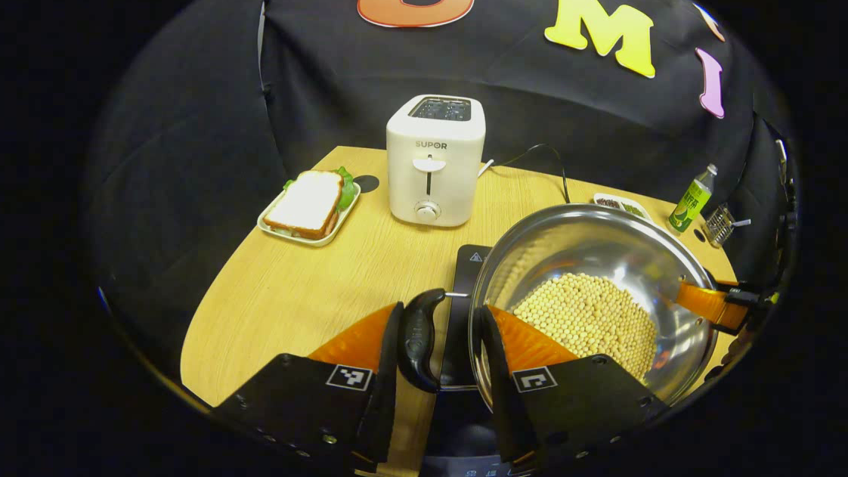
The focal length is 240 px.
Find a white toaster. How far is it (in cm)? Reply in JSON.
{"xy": [437, 127], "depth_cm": 25.3}
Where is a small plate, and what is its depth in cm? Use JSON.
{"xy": [621, 202], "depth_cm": 44.0}
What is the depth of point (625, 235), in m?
0.218
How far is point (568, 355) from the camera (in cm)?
7.9
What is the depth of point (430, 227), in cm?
33.8
